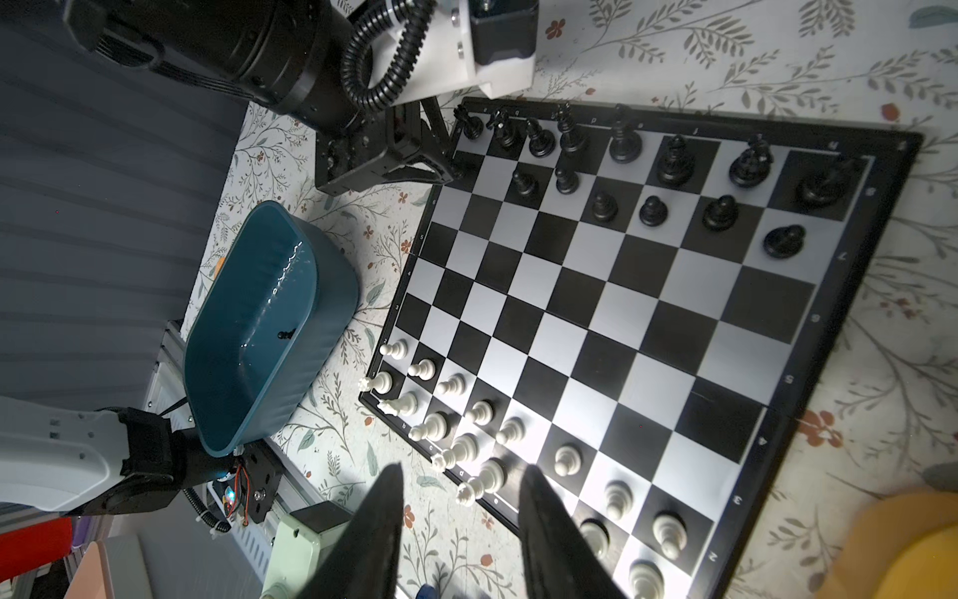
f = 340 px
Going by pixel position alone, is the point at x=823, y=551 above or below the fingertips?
Below.

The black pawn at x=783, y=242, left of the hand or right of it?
Right.

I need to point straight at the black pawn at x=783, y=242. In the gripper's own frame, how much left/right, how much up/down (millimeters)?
166 millimeters to the right / 31 millimeters up.

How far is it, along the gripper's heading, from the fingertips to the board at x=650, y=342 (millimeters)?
108 millimeters.

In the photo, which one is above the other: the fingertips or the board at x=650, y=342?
The board at x=650, y=342.

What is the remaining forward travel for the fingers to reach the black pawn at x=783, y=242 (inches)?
3.9 inches.

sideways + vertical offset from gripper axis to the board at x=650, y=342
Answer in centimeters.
11.7 centimeters to the right / 3.1 centimeters down.

